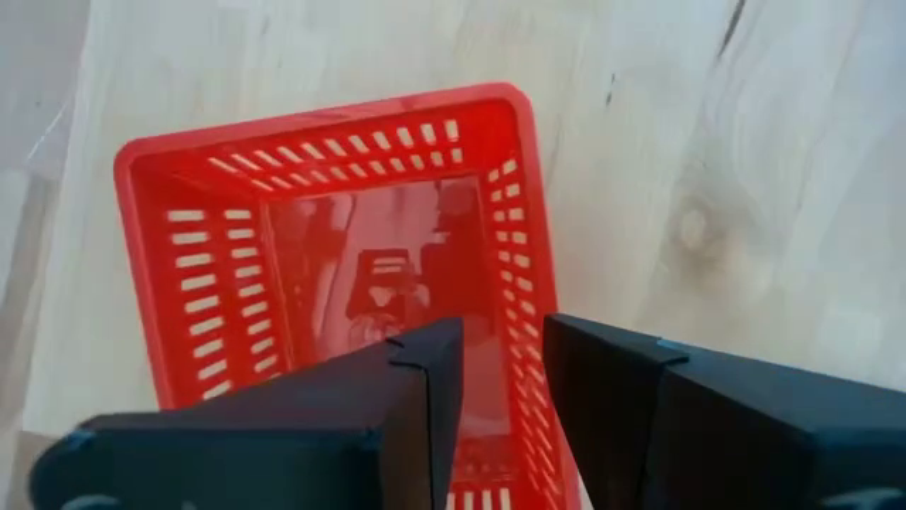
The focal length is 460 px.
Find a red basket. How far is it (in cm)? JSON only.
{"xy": [334, 225], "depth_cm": 17.9}
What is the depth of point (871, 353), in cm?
19.1
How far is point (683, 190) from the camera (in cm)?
18.2
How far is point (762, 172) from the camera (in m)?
0.18
